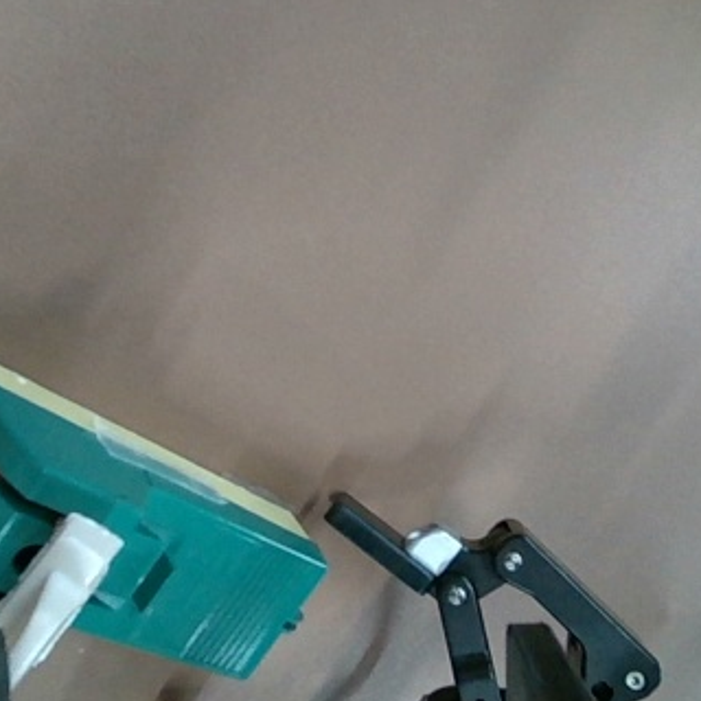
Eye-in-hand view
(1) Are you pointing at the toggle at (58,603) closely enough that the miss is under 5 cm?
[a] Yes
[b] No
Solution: [a]
